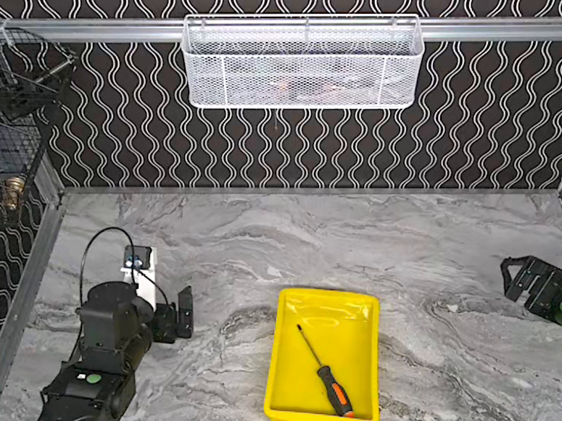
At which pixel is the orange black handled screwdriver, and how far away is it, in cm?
(339, 396), 89.4 cm
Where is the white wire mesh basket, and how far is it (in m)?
(300, 62), 0.617 m
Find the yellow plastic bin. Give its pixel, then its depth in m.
(343, 330), 1.007 m
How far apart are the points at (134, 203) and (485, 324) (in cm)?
77.6
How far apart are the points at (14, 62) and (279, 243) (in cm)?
60.9
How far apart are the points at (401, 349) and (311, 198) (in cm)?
41.3
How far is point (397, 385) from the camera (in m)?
0.942
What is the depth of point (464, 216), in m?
1.192
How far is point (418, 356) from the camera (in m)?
0.976
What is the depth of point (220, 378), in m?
0.946
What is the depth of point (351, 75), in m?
0.969
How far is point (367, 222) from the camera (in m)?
1.180
